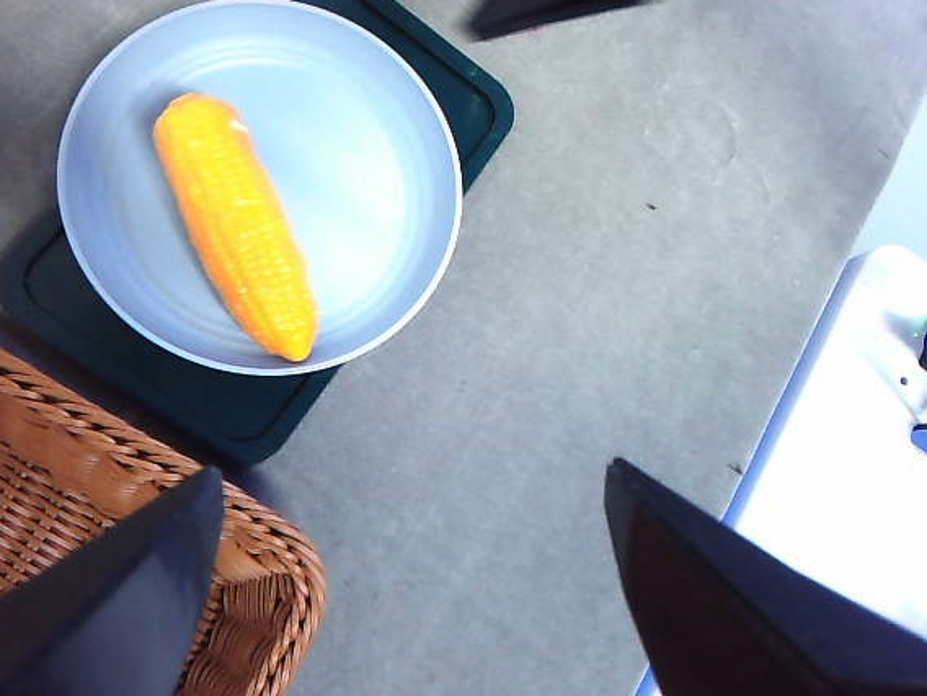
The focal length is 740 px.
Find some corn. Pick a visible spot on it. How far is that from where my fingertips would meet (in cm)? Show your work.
Where the fingertips would meet: pixel (423, 483), depth ≈ 12.3 cm
Corn: pixel (232, 213), depth ≈ 35.9 cm
Ahead = object depth - fingertip depth = 35.9 - 12.3 = 23.6 cm
Right of the fingertips ≈ -9.0 cm
Down from the fingertips ≈ -7.4 cm
Straight-line distance = √(ahead² + right² + down²) = √(23.6² + (-9.0)² + (-7.4)²) = 26.3 cm
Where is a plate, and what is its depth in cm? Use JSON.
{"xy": [351, 139], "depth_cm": 42.4}
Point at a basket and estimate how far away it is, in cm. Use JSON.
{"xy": [7, 471], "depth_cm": 34.4}
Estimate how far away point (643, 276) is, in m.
0.452
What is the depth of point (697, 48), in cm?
49.6
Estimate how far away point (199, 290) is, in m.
0.383
